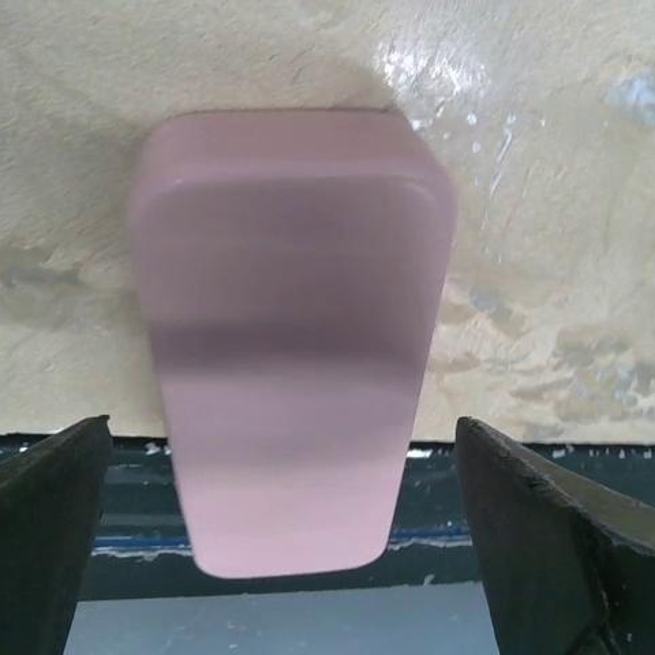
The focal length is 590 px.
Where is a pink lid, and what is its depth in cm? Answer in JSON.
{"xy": [294, 208], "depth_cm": 11.5}
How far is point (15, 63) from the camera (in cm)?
11.6
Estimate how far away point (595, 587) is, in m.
0.077
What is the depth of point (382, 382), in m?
0.152
